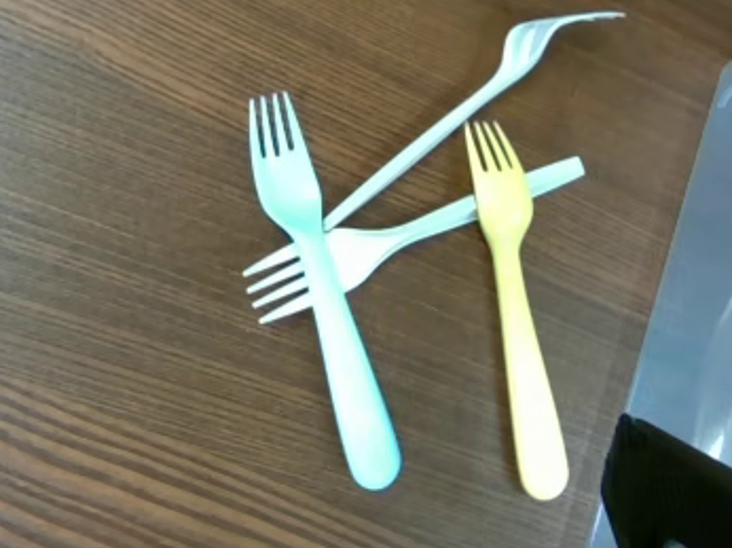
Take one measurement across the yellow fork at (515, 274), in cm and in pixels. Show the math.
True size ≈ 15.7 cm
Edges: (491, 124), (551, 498)
Apparent size = √((551 - 491)² + (498 - 124)²) = 379 px
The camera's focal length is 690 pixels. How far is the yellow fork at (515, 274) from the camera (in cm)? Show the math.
Distance from the camera = focal length × true size / apparent size = 690 × 15.7 / 379 = 28.6 cm
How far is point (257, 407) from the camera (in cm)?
26.3
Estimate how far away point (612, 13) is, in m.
0.31
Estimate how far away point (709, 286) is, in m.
0.32
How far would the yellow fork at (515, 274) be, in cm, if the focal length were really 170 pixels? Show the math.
Distance from the camera = focal length × true size / apparent size = 170 × 15.7 / 379 = 7.0 cm
